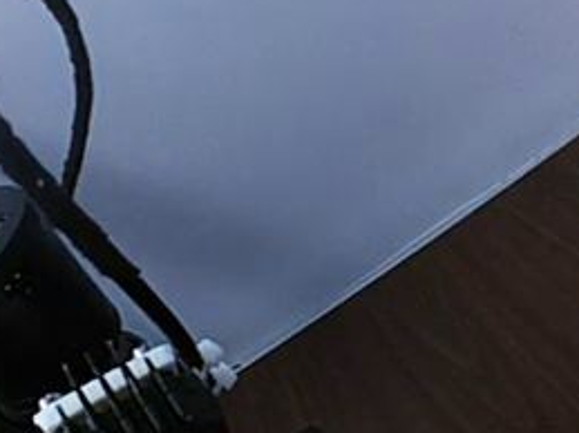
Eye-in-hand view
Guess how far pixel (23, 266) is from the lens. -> 8.7 inches from the camera.
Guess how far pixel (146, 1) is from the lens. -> 24.1 inches from the camera.
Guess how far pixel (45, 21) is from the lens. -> 23.3 inches from the camera.
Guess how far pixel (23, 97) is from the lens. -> 24.1 inches from the camera.
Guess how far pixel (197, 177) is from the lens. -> 27.3 inches from the camera.
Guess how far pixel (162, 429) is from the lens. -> 5.6 inches from the camera.
